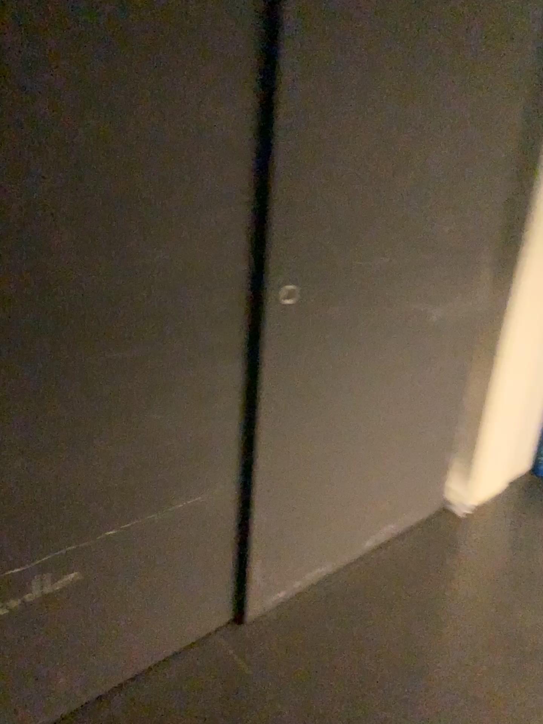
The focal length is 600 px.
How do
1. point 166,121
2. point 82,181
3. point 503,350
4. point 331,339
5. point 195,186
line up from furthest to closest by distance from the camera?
point 503,350
point 331,339
point 195,186
point 166,121
point 82,181

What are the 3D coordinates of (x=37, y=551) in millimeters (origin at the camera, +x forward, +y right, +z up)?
(1352, -524, -443)

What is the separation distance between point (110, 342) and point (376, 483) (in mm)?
1254

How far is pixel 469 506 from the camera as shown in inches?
100

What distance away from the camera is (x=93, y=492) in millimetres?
1406

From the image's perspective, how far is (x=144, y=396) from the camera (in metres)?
1.42

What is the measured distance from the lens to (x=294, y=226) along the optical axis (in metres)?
1.51

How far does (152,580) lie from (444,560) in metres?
1.12

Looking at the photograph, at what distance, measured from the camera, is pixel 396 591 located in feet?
6.70

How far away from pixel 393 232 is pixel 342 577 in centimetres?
118

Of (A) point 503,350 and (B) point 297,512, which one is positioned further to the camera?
(A) point 503,350

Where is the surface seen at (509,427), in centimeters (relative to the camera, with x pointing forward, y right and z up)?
(263, 104, -32)

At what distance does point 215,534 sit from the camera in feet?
5.74

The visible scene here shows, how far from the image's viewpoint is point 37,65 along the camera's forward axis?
1.03m

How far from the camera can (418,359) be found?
6.96 feet

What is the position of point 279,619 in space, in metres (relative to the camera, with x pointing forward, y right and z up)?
(1.90, 0.03, -0.83)

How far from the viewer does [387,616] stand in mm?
1934

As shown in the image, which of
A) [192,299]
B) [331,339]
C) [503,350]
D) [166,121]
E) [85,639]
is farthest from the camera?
[503,350]

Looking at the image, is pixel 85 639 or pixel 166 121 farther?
pixel 85 639

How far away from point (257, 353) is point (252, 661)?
90 centimetres

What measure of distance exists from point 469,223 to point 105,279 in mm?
1358

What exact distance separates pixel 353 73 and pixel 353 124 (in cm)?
12

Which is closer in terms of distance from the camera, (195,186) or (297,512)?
(195,186)
